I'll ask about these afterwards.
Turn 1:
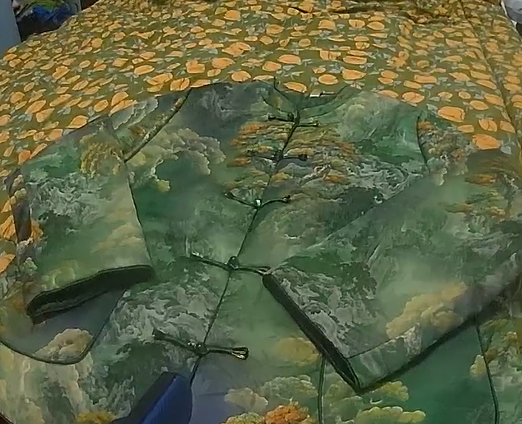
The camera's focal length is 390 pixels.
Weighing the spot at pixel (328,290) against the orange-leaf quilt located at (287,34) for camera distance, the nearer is the spot at pixel (328,290).
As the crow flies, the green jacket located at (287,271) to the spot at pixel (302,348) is 0.070 metres.
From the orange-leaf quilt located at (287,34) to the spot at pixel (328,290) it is 0.822 metres.
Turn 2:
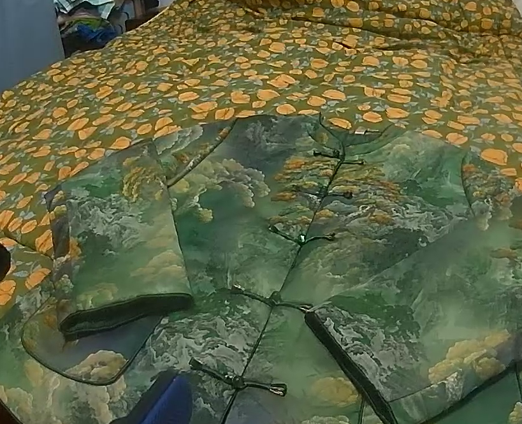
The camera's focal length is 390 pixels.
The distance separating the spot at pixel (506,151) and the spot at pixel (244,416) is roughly 0.619 metres.
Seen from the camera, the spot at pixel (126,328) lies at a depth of 0.356 metres.
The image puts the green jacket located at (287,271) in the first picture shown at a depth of 0.347 metres.
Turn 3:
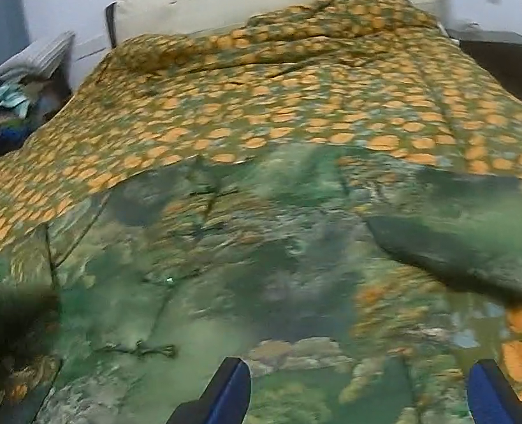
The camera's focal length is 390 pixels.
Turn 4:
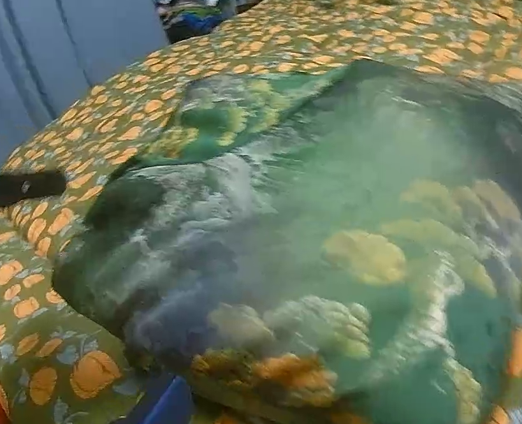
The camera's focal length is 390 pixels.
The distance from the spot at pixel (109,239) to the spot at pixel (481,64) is 0.582 metres.
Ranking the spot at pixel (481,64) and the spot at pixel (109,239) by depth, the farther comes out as the spot at pixel (481,64).
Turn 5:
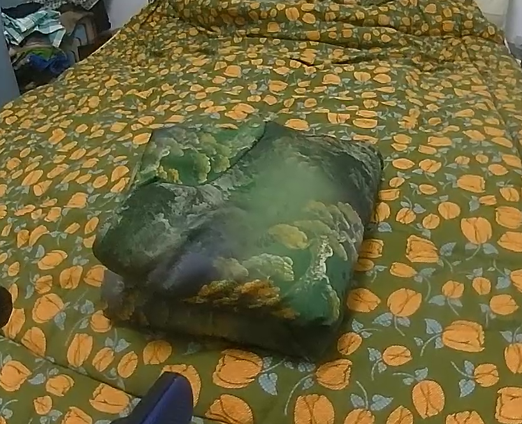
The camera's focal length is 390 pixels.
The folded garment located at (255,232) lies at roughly 0.364 metres from the camera.
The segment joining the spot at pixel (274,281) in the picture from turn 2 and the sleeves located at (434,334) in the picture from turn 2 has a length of 0.170 metres.
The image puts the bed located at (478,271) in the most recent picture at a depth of 0.437 metres.
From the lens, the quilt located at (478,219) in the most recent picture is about 0.510 metres away.
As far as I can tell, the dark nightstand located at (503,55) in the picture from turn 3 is 1.395 metres from the camera.
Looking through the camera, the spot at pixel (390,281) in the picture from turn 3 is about 0.343 metres away.
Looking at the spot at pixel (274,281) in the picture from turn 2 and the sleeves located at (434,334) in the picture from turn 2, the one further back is the spot at pixel (274,281) in the picture from turn 2.
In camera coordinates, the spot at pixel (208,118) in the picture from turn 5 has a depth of 0.852 metres.
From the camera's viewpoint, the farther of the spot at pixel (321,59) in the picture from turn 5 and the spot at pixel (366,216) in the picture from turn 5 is the spot at pixel (321,59) in the picture from turn 5.
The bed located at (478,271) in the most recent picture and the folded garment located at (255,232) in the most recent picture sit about 0.292 metres from each other.
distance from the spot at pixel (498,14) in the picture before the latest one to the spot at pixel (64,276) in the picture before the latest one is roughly 1.059 metres
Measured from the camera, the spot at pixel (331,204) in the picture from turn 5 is 0.409 metres away.
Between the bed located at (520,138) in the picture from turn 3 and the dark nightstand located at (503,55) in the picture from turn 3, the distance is 1.239 metres.
